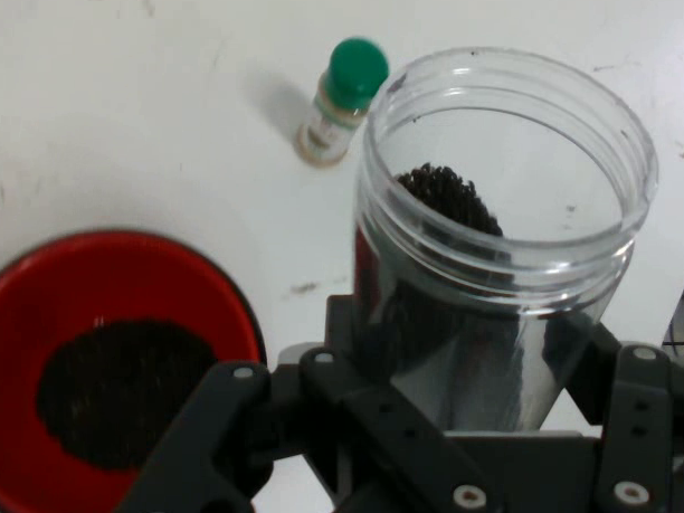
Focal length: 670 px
From the camera, how far is pixel (104, 24)? I need it in millimeters. No need to be exact. Say it as you would aloud. four hundred seventy-six millimetres
From the viewpoint of this shot, is pixel (339, 84) under 940 millimetres away? Yes or no? yes
which is nearer, pixel (529, 446) or pixel (473, 40) pixel (529, 446)
Estimate depth: pixel (272, 304). I need it in millimeters. No need to be exact. Say it as you would aloud. four hundred forty-three millimetres
Ranking pixel (202, 402) and pixel (144, 108) by distance from the camera, which comes out farther? pixel (144, 108)
Give an estimate of the distance between pixel (202, 402) and pixel (144, 108). I need it in millimeters. No need to be exact. Say it as you would aloud. three hundred seventy-seven millimetres
